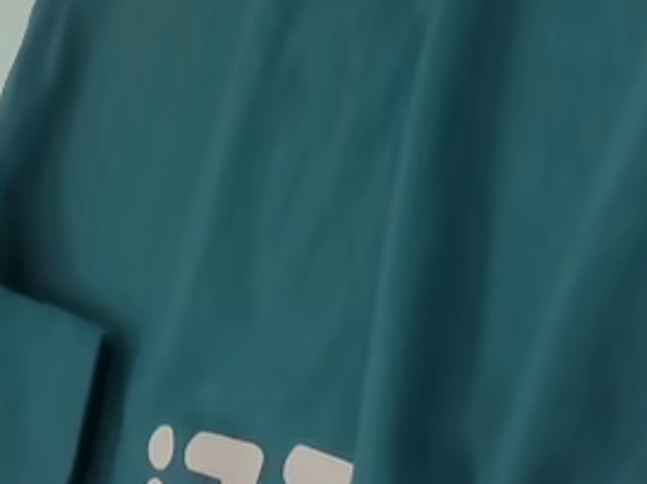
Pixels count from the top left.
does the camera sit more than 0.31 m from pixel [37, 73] yes
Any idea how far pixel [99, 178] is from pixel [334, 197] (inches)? 5.6 in
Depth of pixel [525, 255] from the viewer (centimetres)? 35.4 cm
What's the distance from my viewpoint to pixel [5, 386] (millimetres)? 509 mm
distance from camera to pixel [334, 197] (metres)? 0.425 m
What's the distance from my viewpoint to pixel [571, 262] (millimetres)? 338 mm
